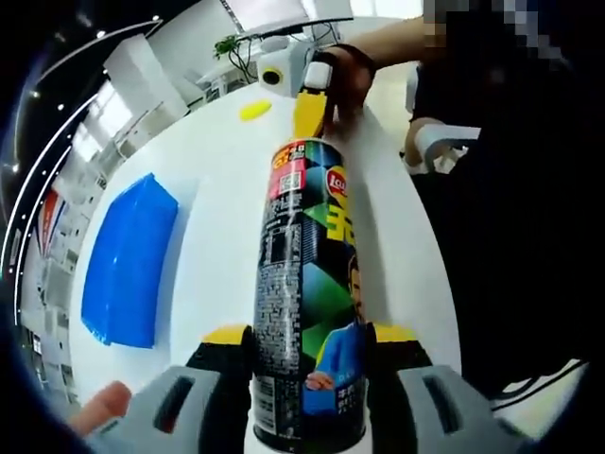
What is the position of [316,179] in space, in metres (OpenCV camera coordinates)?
(0.004, -0.031, 0.121)

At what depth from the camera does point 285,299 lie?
3.39 inches

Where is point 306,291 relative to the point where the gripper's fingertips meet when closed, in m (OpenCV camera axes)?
(0.001, -0.023, -0.038)

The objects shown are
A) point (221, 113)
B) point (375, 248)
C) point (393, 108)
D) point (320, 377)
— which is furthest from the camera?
point (393, 108)

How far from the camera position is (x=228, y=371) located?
0.059 metres

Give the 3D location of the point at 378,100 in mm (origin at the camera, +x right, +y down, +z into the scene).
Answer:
(698, -1320, 1650)

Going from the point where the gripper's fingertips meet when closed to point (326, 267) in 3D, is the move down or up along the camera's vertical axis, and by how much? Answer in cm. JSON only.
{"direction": "up", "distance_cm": 3.3}

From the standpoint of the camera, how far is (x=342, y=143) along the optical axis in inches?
9.32

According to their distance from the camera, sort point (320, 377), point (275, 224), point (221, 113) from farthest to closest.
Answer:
point (221, 113)
point (275, 224)
point (320, 377)

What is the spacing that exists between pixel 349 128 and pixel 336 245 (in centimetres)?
21.5

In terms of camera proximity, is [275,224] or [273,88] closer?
[275,224]

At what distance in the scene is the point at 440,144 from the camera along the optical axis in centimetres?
31.7

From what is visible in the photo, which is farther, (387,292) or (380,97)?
(380,97)

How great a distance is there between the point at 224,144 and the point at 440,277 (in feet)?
1.233

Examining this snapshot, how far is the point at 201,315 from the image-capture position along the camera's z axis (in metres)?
0.167

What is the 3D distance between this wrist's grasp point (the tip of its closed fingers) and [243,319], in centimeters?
7.2

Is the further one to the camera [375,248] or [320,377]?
[375,248]

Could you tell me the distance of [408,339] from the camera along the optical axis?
0.077 meters

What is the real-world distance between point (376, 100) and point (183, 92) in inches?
161.42

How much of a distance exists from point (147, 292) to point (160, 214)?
10.6 centimetres

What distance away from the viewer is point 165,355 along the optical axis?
0.492 feet

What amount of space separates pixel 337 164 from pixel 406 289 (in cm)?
10.9

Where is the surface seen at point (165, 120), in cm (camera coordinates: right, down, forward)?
(-280.5, -211.9, 268.2)

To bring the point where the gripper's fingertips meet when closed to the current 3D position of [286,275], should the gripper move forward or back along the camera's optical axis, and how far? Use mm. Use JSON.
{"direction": "back", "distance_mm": 33}

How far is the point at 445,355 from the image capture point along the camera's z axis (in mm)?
103

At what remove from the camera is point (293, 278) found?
0.090m

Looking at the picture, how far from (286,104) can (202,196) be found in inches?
9.58
